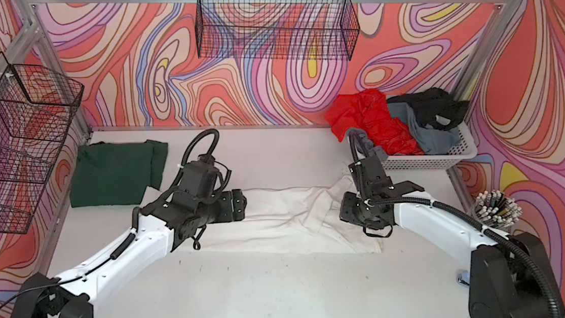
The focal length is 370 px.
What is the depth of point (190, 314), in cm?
99.0
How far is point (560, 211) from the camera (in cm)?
79.4
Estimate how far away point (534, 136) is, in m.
0.87
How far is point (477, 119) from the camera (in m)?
1.10
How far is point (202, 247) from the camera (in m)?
0.95
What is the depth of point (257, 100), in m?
1.22
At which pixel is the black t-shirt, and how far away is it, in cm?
(437, 109), 113.6 cm
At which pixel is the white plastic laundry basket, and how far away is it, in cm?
(410, 146), 109.4 cm
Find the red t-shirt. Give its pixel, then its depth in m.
(368, 112), 1.180 m
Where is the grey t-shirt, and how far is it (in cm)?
(430, 140), 107.6 cm
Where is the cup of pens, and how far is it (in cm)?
(495, 209), 81.7 cm
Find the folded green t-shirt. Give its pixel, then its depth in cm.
(99, 178), 108.7 cm
